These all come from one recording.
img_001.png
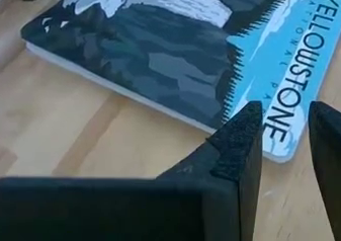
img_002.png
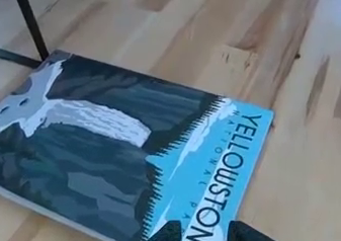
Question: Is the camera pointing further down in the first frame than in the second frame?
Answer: Yes

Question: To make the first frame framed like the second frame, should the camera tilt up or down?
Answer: Up

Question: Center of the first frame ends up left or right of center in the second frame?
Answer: Left

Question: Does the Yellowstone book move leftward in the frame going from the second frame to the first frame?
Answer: No

